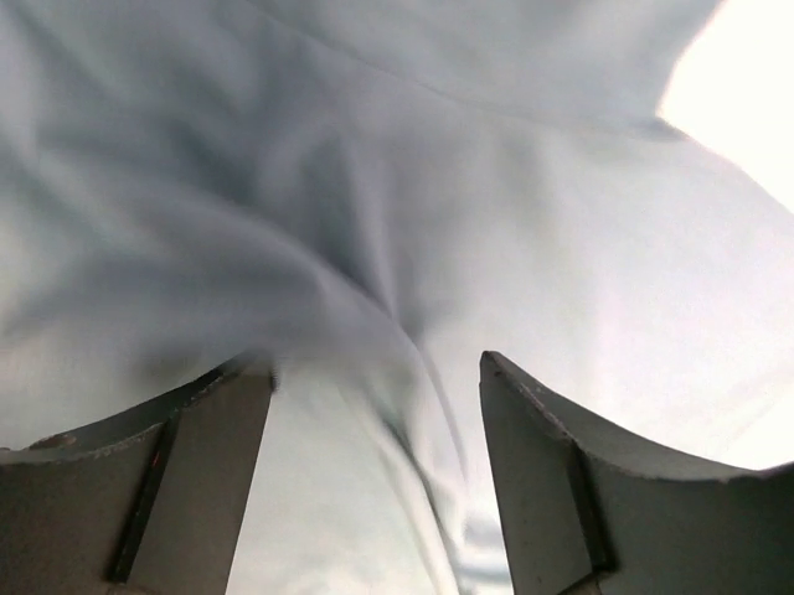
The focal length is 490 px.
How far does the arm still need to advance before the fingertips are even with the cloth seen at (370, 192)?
5.6 cm
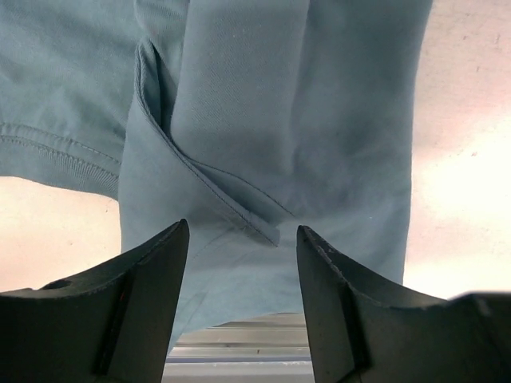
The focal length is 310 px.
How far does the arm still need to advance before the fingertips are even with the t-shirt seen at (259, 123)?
2.6 cm
